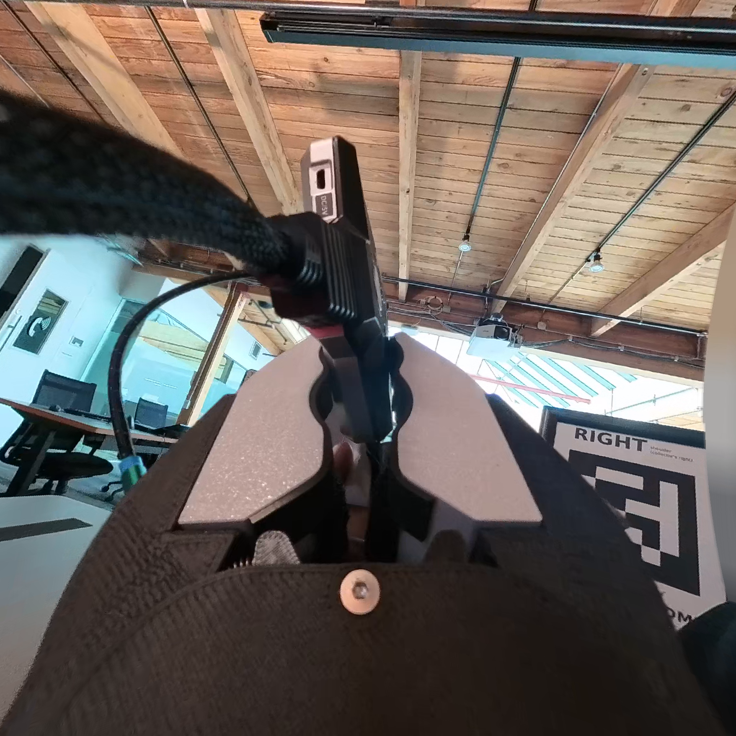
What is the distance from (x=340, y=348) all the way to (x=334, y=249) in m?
0.029

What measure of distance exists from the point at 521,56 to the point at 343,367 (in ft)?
7.684

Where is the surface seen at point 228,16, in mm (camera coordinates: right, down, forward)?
(-898, -2255, 2087)

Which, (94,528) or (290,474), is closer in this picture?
(290,474)

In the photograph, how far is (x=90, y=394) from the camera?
278.2 centimetres

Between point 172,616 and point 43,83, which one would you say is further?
point 43,83

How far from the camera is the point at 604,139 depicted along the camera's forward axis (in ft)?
6.838

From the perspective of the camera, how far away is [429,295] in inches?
186.20

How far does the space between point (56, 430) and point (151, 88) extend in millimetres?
2901

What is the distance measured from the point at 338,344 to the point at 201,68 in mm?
3622

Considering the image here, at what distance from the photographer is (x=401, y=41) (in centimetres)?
170.6

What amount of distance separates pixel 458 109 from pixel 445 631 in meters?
3.080

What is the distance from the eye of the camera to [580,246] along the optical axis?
3325 mm

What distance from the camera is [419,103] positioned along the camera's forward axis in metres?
2.412

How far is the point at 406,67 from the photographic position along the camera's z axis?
1.962m

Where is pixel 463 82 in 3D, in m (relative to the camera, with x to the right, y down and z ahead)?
(0.635, -1.911, 2.214)

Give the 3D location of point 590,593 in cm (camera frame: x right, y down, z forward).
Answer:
(3.5, 3.5, 5.4)

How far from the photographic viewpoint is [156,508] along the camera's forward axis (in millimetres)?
65

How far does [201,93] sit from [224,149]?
1.650 feet

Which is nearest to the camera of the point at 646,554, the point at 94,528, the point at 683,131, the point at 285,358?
the point at 285,358

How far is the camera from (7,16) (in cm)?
250.8

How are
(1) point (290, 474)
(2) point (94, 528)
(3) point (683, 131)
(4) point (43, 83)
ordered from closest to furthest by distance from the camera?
1. (1) point (290, 474)
2. (2) point (94, 528)
3. (3) point (683, 131)
4. (4) point (43, 83)

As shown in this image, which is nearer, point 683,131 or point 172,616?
point 172,616
